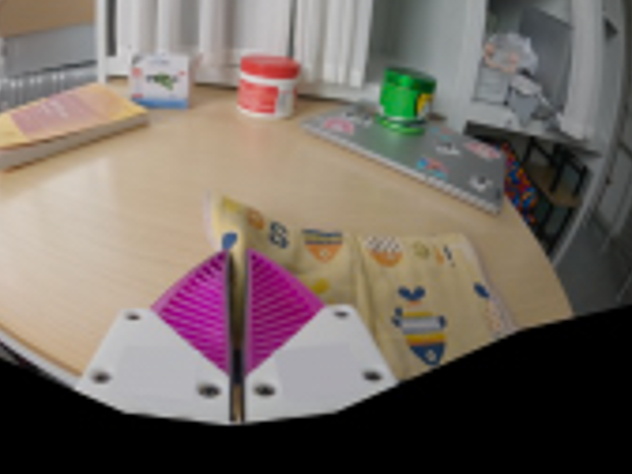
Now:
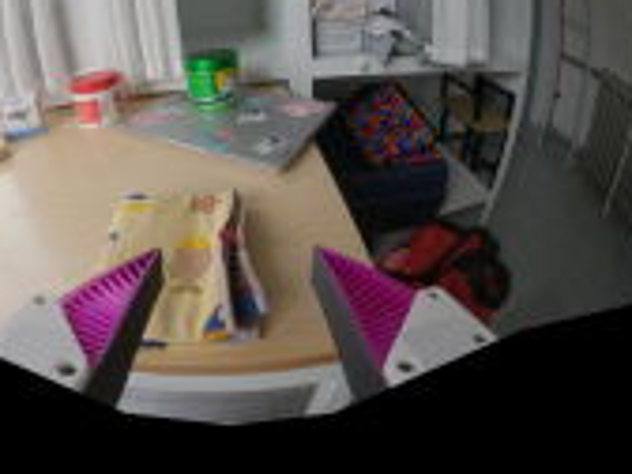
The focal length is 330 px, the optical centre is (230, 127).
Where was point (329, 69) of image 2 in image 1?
[480, 115]
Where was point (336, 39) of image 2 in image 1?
[488, 88]
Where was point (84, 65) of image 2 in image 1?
[247, 45]
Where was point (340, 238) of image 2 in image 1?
[547, 278]
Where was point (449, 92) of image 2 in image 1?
[531, 158]
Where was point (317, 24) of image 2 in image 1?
[480, 68]
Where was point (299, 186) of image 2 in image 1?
[508, 228]
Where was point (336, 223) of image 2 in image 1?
[541, 265]
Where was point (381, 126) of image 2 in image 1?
hidden
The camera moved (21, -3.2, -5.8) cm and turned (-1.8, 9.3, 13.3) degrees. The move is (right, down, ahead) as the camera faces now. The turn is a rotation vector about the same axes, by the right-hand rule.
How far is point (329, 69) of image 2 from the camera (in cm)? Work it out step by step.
Same point in image 1: (480, 115)
Lens distortion: too large to triangulate
Depth by eye ~ 69.4 cm
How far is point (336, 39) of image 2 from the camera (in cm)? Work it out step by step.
Same point in image 1: (488, 88)
Lens distortion: too large to triangulate
Depth by eye ~ 69.9 cm
